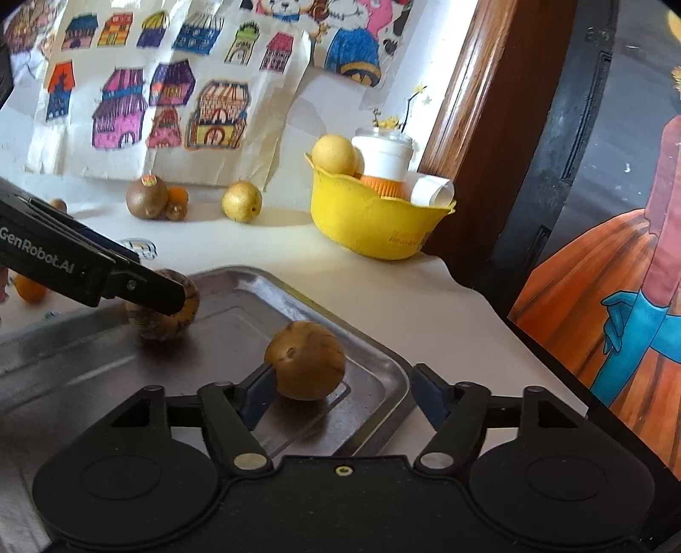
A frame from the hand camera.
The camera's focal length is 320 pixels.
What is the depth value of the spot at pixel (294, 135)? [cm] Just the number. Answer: 43.3
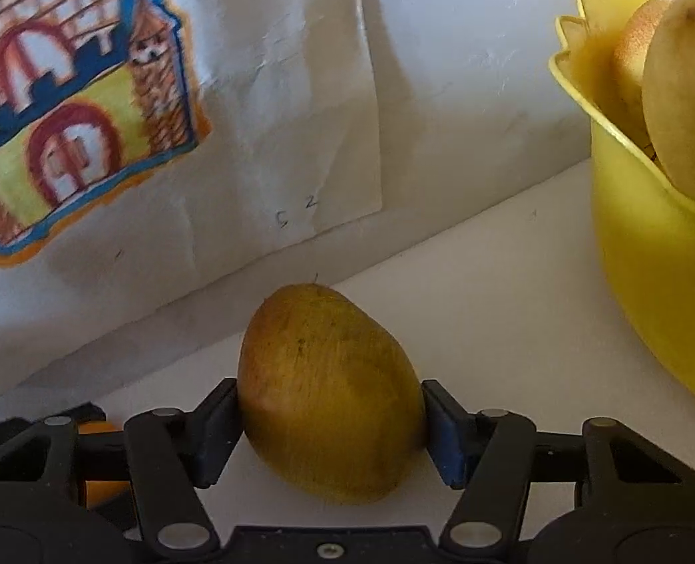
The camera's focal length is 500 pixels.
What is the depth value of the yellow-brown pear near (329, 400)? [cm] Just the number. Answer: 11.0
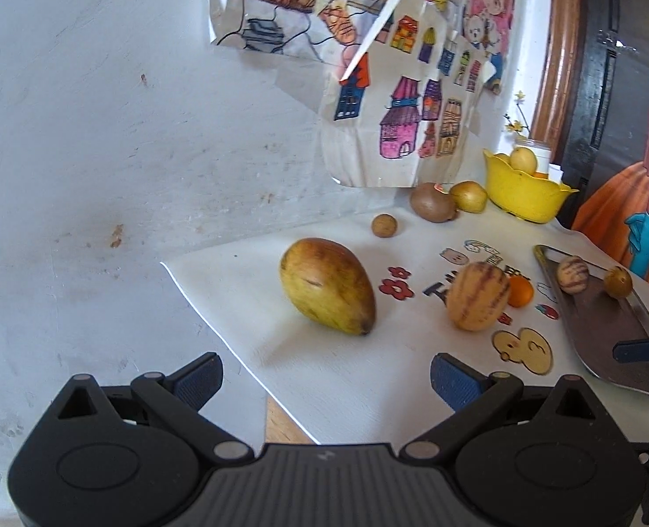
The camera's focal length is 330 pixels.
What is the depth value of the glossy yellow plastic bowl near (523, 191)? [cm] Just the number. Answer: 51.7
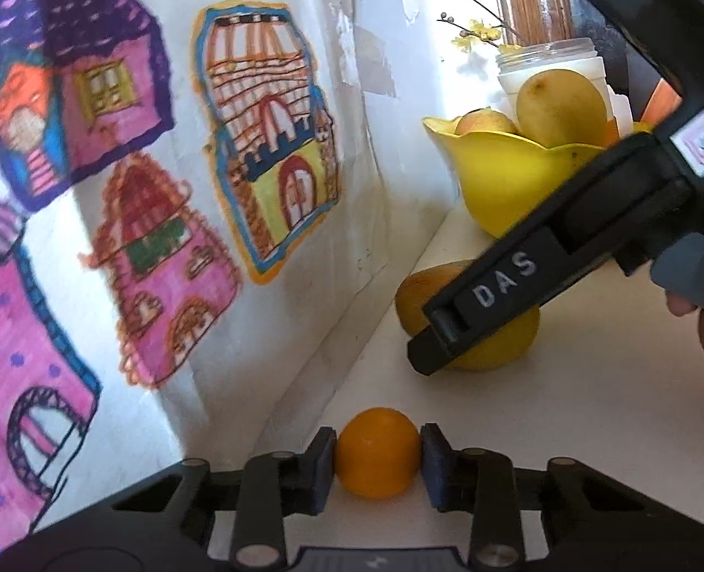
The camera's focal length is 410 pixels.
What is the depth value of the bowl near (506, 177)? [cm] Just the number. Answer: 24.5
